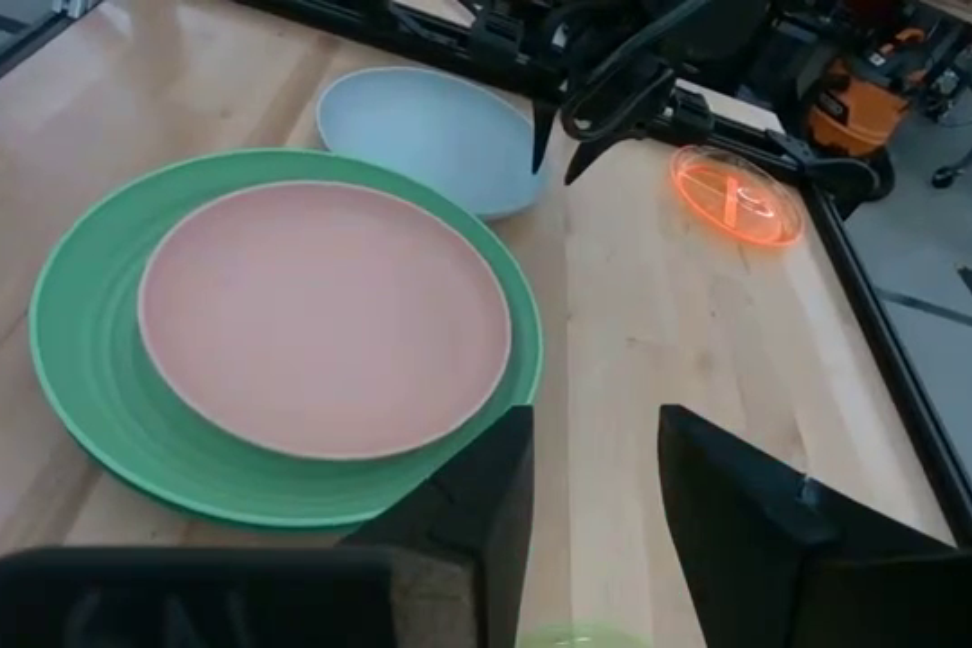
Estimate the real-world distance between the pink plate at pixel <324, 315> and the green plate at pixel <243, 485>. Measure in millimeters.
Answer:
about 112 mm
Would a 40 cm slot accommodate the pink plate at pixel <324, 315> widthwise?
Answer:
yes
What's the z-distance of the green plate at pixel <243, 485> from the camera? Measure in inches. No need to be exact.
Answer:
about 9 in
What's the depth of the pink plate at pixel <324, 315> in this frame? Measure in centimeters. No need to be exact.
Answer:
about 32 cm
